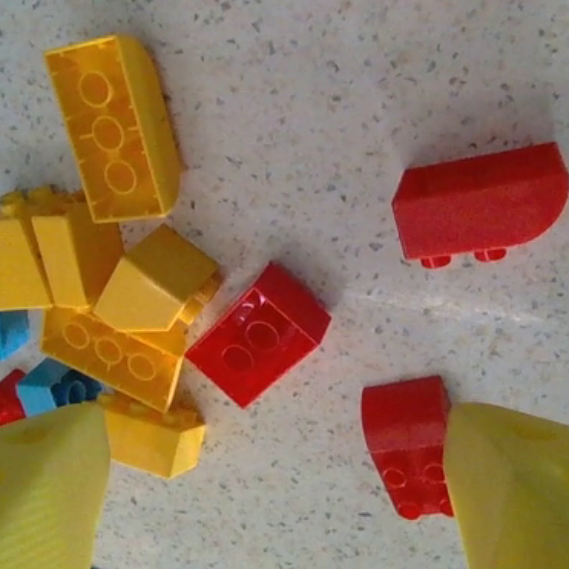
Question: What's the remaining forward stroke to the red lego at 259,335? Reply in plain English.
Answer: 109 millimeters or so.

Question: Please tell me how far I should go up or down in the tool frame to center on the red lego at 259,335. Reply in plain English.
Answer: Move the gripper 66 millimeters down.

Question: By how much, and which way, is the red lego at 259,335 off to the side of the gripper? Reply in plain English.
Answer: Something like 4 millimeters to the left.

